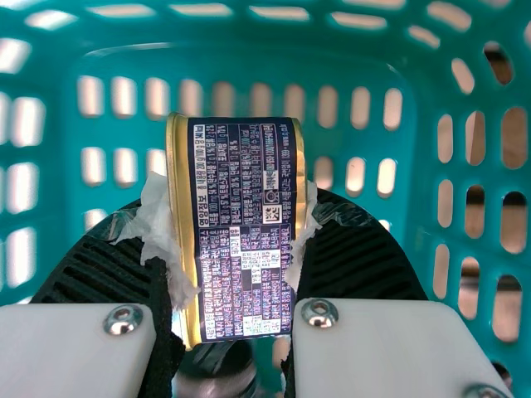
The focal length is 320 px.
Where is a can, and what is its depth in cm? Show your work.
Position in the image: (245, 227)
Opposite edges: (230, 117), (253, 338)
Size in pixels = √((253 - 230)² + (338 - 117)²) = 222 px
Real size ≈ 8.0 cm
Distance from the camera = focal length × real size / size in pixels = 320 × 8.0 / 222 = 11.5 cm
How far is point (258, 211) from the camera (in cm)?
11.0
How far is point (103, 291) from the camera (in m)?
0.082
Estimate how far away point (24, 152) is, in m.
0.150
